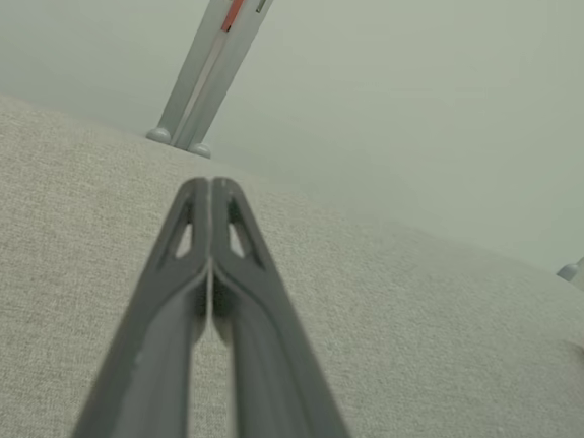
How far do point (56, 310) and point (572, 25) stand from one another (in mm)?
922

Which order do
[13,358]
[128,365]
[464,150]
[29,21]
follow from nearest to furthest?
[128,365] → [13,358] → [29,21] → [464,150]

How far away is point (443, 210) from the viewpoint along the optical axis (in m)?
1.036

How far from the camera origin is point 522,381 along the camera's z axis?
42.3 centimetres

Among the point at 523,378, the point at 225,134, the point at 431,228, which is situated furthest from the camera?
the point at 431,228

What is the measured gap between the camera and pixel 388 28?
2.534 feet

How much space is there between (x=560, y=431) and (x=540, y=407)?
1.8 centimetres

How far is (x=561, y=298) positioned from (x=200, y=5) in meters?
0.588

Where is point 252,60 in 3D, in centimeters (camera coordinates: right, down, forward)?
(-5.8, -24.1, 73.7)

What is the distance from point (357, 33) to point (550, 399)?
543mm

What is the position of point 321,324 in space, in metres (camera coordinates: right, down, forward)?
(0.018, 0.068, 0.342)

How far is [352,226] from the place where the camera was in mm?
508

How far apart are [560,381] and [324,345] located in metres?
0.240

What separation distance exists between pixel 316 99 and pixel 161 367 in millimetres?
775

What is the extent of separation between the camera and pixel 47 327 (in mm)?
227

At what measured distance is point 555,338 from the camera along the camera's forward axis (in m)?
0.528

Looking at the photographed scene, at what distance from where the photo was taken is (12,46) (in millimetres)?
622

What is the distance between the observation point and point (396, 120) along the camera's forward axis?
877 millimetres

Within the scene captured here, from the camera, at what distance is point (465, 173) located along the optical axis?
0.995 m

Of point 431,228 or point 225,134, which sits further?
point 431,228

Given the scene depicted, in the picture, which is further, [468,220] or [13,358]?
[468,220]

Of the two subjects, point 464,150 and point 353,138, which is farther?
point 464,150

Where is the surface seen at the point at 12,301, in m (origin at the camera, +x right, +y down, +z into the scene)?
(-0.135, 0.041, 0.226)
